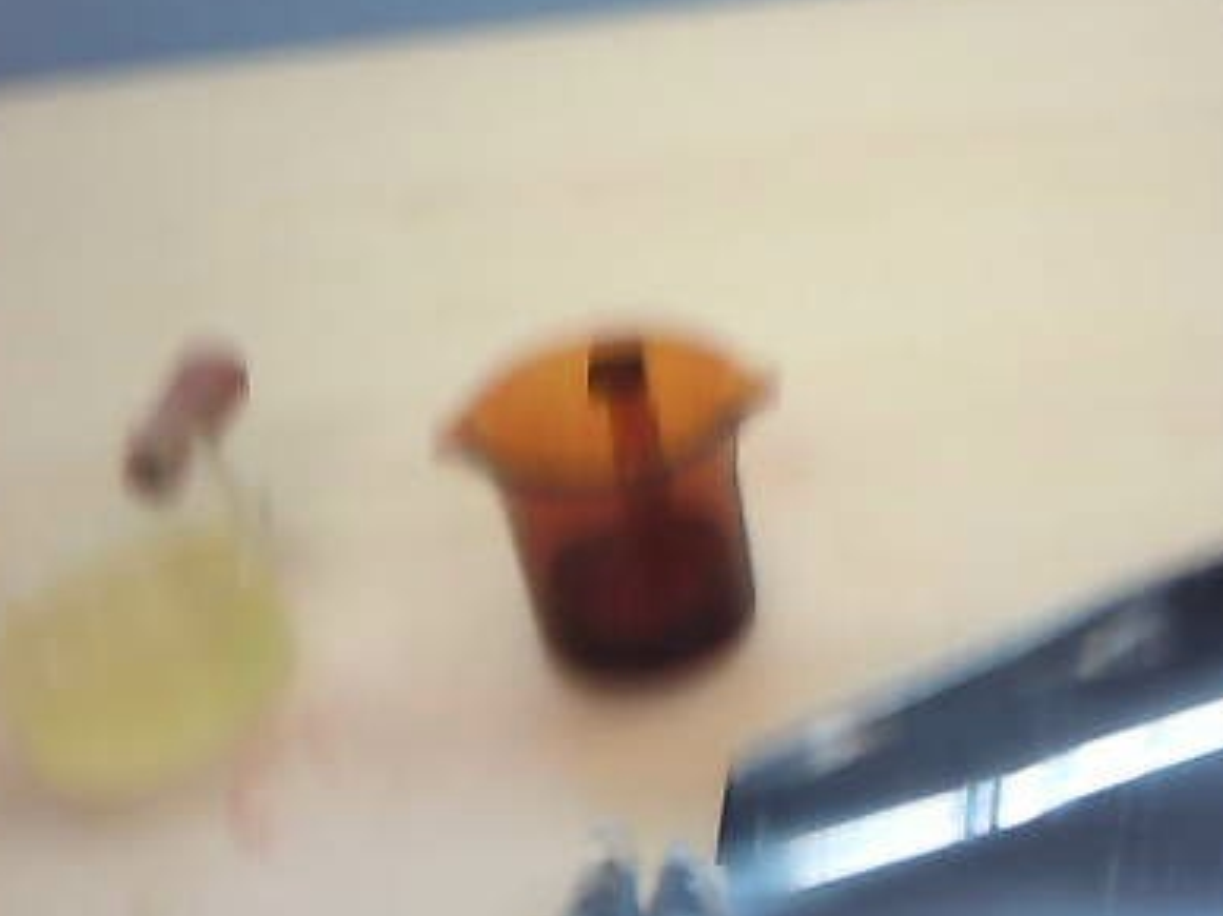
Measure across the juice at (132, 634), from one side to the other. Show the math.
Actual size ≈ 4.9 cm
Edge pixels: (95, 561), (199, 767)
Size in pixels = sqrt((199 - 95)^2 + (767 - 561)^2) = 231 px
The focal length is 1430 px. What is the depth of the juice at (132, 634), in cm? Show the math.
Depth = focal length * actual size / size in pixels = 1430 * 4.9 / 231 = 30.3 cm
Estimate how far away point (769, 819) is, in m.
0.253
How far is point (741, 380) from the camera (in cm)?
30.4
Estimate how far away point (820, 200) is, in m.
0.498
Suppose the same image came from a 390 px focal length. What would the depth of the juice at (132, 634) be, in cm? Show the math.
Depth = focal length * actual size / size in pixels = 390 * 4.9 / 231 = 8.3 cm
